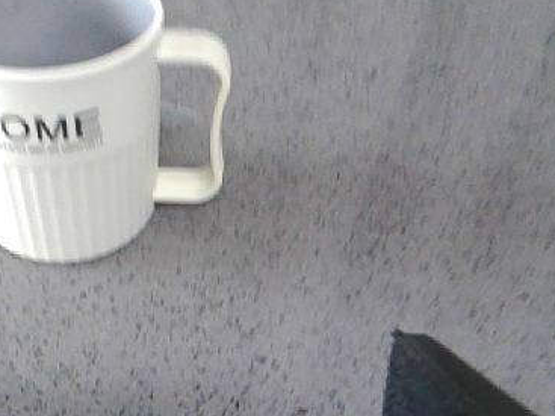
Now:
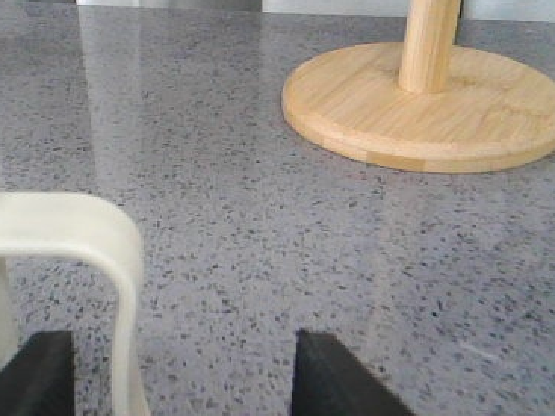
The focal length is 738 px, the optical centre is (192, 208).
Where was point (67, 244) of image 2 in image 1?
moved
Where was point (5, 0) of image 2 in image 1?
out of view
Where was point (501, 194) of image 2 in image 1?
out of view
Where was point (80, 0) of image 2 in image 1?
out of view
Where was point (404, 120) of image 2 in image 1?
out of view
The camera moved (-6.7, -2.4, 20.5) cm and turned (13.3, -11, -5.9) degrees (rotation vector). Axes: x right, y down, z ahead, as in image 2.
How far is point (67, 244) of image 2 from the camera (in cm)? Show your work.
Same point in image 1: it moved, so can't triangulate
Depth by eye ~ 12.2 cm
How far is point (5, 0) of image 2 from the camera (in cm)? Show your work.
Same point in image 1: out of view, so can't triangulate
Depth by eye ~ 52.2 cm
